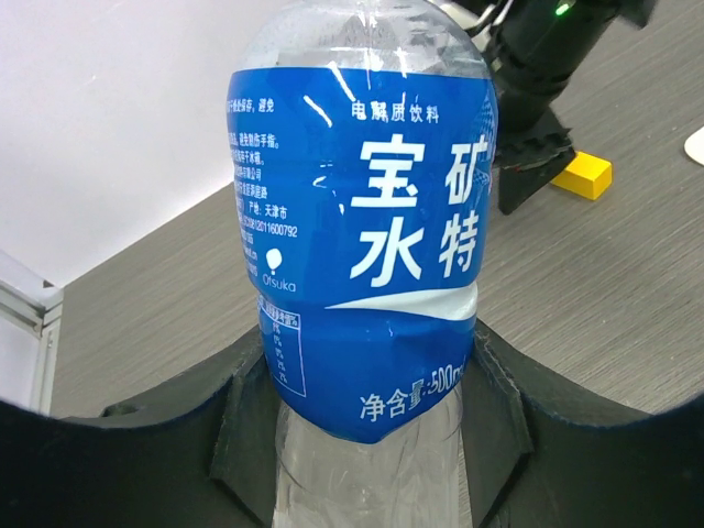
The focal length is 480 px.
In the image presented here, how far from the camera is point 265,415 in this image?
11.0cm

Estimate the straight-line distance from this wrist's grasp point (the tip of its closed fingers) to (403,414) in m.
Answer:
0.056

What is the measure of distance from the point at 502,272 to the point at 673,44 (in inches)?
12.81

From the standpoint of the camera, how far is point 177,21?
546 millimetres

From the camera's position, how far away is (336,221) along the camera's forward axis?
0.082 m

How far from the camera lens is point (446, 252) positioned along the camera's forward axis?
0.289 feet

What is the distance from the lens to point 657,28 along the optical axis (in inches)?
19.65

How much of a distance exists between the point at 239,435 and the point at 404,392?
3.2 cm

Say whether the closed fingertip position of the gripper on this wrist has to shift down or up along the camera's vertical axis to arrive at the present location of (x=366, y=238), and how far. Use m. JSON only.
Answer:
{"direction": "up", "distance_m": 0.023}

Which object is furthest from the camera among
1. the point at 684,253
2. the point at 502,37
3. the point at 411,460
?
the point at 684,253

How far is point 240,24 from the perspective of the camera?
0.569 m

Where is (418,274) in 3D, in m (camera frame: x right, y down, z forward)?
(0.012, 0.002, 0.087)

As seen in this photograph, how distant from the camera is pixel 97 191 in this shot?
0.637m

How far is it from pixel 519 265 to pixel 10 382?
2.039ft

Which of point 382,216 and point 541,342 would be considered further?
point 541,342

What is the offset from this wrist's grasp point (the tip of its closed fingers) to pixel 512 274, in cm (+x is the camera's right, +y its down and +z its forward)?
(12.8, -1.0, 24.2)

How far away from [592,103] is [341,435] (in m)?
0.492

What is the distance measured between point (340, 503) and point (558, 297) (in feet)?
0.983

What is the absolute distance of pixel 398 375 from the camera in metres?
0.090

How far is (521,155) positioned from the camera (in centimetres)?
33.2

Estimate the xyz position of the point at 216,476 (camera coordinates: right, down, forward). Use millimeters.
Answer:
(-22, 34, 77)

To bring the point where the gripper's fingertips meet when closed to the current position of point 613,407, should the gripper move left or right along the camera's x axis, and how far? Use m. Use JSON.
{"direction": "right", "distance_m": 0.036}

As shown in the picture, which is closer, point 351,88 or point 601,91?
point 351,88

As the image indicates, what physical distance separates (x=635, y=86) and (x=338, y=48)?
1.636ft

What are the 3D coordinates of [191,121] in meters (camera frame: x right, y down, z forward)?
(-0.204, -0.183, 0.621)

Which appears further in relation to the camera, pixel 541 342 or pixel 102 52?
pixel 102 52

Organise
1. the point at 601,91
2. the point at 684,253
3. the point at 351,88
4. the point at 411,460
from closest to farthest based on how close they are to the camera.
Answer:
the point at 351,88, the point at 411,460, the point at 684,253, the point at 601,91
